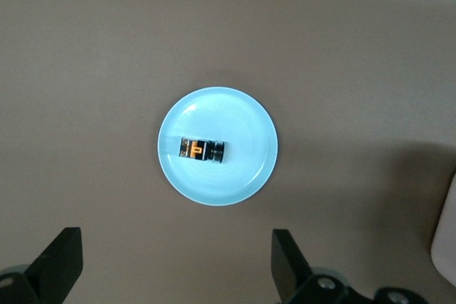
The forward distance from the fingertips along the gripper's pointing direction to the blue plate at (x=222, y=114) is 35.5 centimetres.
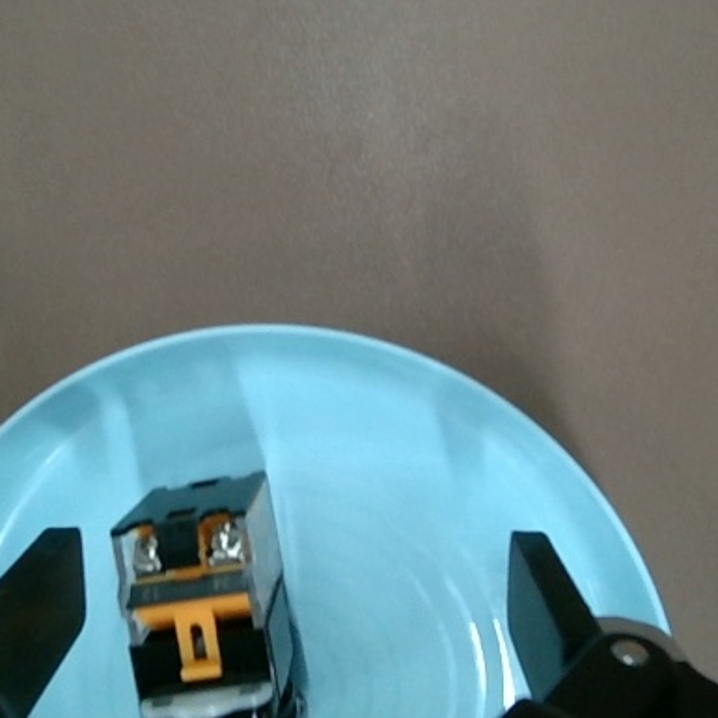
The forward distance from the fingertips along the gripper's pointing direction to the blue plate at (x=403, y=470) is 1.6 centimetres.
